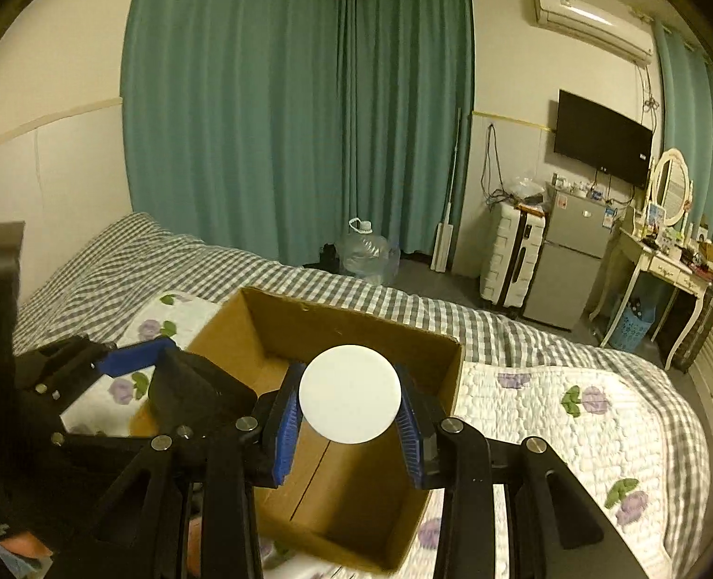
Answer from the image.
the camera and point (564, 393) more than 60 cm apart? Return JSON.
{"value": false}

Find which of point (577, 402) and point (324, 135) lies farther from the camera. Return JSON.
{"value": "point (324, 135)"}

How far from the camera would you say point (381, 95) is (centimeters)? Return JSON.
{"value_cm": 173.4}

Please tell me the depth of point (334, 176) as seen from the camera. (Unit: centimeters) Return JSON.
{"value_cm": 203.3}

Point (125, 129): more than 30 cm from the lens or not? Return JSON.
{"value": true}

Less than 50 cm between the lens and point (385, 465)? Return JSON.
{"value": true}

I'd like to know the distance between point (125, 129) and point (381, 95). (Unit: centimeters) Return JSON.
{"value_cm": 168.8}

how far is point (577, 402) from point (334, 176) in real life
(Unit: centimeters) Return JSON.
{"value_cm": 207.6}

